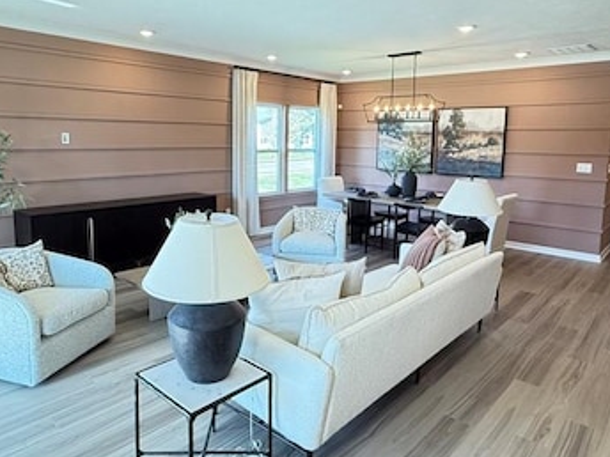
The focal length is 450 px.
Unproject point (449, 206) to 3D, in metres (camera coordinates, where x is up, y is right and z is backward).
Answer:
(0.23, 1.31, -4.15)

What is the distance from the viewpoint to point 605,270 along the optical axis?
567cm

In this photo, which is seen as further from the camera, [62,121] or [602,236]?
[602,236]

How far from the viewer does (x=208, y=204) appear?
601 cm

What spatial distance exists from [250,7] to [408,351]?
304 centimetres

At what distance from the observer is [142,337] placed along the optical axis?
361 cm

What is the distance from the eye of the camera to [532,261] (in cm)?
608

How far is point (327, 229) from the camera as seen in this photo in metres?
5.20

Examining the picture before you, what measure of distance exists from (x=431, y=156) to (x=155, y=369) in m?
6.08

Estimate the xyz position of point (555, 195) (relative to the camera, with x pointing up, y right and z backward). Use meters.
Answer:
(0.49, 3.42, -6.23)

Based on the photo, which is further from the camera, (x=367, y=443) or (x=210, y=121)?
(x=210, y=121)

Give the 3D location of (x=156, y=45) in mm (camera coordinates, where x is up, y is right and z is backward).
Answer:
(2285, -1829, -5340)

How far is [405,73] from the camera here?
7261mm

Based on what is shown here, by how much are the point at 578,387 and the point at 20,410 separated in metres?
3.43

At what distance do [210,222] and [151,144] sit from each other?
406 centimetres

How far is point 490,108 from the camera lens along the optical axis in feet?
21.5

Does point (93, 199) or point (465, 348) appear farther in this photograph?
point (93, 199)

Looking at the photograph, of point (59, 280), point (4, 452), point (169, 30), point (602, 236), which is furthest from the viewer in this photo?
point (602, 236)

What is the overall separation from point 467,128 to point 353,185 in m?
2.33

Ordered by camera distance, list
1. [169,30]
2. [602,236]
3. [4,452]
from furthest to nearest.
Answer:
[602,236], [169,30], [4,452]

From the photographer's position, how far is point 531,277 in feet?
17.6

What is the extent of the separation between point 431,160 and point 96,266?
18.0ft

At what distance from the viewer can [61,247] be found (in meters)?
4.56
